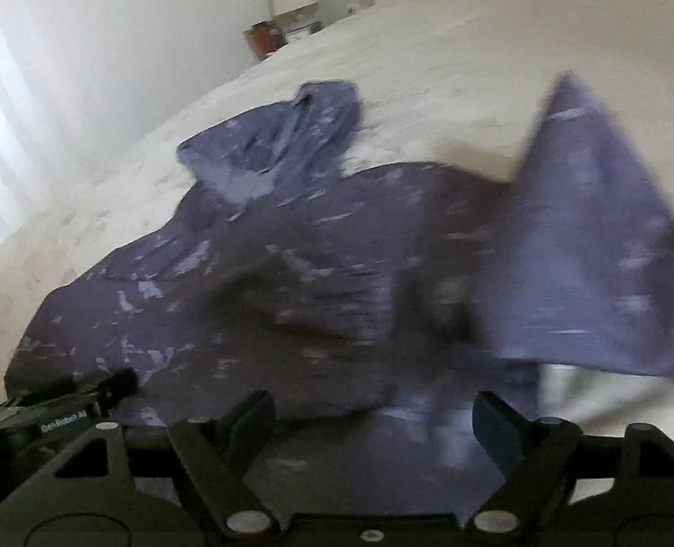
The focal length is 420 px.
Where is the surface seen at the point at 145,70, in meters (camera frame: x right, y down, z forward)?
(-0.745, -0.791, 1.357)

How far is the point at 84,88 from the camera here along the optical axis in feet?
4.031

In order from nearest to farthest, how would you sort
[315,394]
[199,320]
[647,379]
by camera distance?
[647,379]
[315,394]
[199,320]

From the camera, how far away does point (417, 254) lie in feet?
0.857

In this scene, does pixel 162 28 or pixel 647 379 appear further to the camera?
pixel 162 28

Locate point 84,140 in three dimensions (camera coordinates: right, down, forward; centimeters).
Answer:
(-94.4, -51.3, 129.5)

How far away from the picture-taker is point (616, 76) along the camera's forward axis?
34.7 cm

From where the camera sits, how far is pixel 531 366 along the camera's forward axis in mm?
174

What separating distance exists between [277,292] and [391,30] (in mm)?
735

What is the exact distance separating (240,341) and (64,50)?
1552 mm

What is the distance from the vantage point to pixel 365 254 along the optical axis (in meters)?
0.282

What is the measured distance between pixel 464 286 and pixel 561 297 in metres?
0.071

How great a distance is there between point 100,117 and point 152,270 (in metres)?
1.316

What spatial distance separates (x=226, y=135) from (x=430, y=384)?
0.413m

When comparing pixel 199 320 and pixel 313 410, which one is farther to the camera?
pixel 199 320

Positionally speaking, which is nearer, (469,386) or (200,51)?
(469,386)

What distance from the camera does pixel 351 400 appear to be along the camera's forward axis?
19.7 cm

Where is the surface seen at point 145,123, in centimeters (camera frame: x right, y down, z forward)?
(-74.4, -58.7, 142.6)

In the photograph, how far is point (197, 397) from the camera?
238 mm

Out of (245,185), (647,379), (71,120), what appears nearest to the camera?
(647,379)

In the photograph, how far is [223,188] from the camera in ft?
1.384

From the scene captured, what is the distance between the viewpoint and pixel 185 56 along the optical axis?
1430 millimetres

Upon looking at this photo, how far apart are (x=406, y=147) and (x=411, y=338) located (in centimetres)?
24.6
